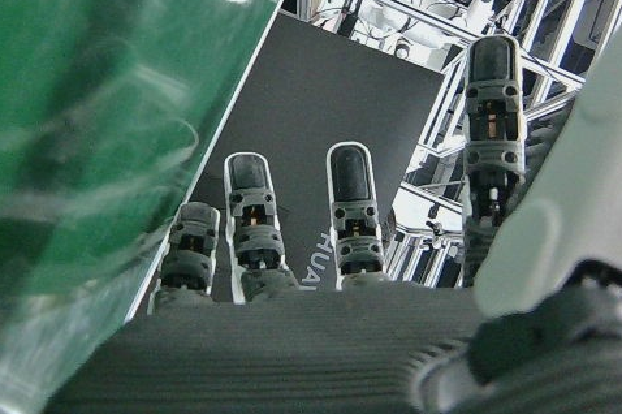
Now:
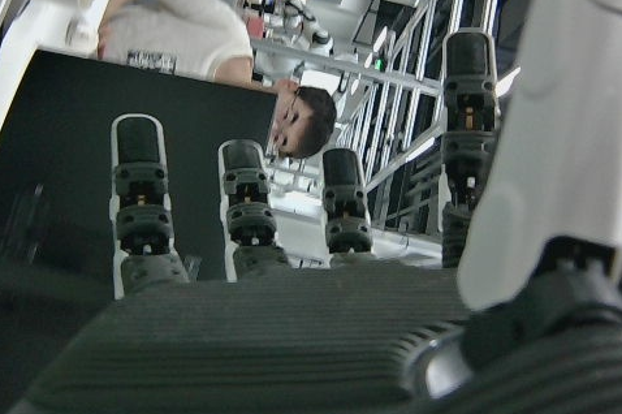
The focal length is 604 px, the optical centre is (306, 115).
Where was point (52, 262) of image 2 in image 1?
hidden
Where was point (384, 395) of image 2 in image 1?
on the gripper
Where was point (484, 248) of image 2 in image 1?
on the gripper
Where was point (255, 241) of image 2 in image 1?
on the gripper
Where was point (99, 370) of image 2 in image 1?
on the gripper
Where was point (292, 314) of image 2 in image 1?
on the gripper
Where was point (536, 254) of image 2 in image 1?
on the gripper
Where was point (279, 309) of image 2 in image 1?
on the gripper
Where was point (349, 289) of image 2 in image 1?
on the gripper
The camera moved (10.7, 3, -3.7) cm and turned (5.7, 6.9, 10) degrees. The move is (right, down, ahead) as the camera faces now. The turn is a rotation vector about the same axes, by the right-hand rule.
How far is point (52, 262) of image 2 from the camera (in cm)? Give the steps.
In image 1: hidden, so can't triangulate
Estimated depth ≈ 68.4 cm
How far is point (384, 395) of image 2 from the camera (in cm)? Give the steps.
In image 1: it moves with the camera, so can't triangulate
Estimated depth ≈ 7.2 cm
